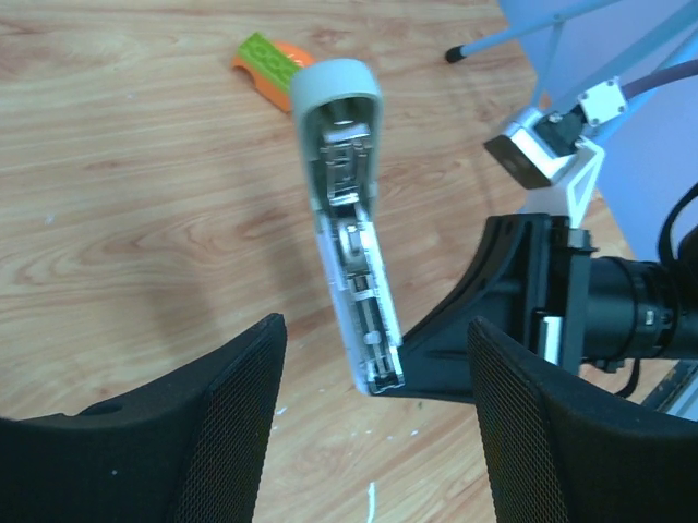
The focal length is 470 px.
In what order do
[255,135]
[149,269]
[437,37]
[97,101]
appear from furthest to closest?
1. [437,37]
2. [255,135]
3. [97,101]
4. [149,269]

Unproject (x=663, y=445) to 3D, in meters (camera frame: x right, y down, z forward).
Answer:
(0.032, 0.018, 0.045)

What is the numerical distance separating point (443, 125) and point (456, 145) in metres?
0.03

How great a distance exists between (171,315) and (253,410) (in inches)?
10.69

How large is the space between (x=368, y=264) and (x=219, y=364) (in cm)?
13.4

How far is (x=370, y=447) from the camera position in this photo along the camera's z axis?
1.296ft

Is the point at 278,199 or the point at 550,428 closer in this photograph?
the point at 550,428

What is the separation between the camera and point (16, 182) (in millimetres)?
345

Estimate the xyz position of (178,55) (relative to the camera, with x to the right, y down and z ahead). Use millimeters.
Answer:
(-156, -189, 440)

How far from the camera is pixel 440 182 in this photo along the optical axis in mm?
542

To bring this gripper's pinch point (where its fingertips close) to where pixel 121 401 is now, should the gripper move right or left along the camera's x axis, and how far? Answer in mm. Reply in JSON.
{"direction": "left", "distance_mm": 47}

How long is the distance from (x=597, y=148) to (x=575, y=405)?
20.2 cm

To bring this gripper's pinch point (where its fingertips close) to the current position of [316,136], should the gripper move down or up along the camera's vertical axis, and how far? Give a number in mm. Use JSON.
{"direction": "up", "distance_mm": 63}

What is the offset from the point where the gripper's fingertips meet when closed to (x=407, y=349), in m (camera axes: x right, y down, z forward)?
(0.022, 0.026, 0.096)

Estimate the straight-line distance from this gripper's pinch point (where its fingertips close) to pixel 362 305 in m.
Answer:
0.08

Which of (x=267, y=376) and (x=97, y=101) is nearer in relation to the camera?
(x=267, y=376)

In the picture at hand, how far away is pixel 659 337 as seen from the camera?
0.24 m

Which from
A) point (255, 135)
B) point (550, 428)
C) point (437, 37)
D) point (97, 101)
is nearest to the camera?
point (550, 428)

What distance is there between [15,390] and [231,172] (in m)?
0.23

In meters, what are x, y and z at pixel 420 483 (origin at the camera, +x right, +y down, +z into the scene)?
(0.062, 0.193, 0.404)

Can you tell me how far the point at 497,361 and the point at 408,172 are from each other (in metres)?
0.43

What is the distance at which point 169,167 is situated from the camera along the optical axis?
400 mm

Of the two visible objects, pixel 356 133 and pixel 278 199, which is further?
pixel 278 199

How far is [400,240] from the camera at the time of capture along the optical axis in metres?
0.48

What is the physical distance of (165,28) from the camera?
1.452 feet

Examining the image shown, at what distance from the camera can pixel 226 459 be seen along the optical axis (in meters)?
0.09

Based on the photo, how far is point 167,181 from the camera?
0.40 meters
